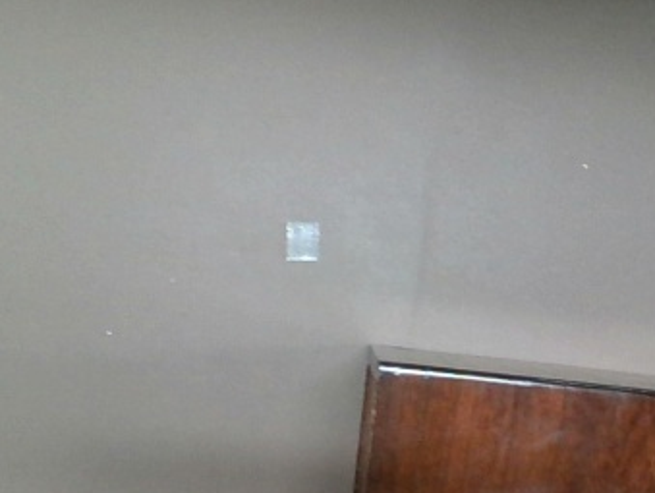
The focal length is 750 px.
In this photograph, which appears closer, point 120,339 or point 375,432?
point 375,432

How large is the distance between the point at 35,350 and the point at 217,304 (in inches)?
5.72

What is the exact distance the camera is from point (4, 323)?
58.6 centimetres

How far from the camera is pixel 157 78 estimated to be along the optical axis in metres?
0.60

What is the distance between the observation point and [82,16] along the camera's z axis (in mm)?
606

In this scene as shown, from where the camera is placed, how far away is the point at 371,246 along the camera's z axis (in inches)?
23.09

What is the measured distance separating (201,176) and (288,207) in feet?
0.23

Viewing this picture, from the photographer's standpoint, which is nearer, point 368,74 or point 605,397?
point 605,397

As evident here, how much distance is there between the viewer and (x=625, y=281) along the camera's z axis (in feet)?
1.91

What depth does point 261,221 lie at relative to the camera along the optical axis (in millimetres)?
590

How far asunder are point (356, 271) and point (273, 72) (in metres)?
0.17

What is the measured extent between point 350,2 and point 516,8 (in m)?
0.13

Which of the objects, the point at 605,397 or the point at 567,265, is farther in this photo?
the point at 567,265

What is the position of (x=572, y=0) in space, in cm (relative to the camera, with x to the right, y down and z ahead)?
(19.2, -19.1, 60.0)

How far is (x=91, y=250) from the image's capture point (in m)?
0.59

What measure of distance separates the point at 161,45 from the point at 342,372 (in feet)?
0.95

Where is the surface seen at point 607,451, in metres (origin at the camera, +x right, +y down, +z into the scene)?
(0.142, 0.104, 0.365)

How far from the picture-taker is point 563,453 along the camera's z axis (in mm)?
365

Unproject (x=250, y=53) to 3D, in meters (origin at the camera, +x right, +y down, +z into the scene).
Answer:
(-0.059, -0.147, 0.601)

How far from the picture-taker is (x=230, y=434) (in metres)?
0.57

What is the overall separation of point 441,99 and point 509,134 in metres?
0.06
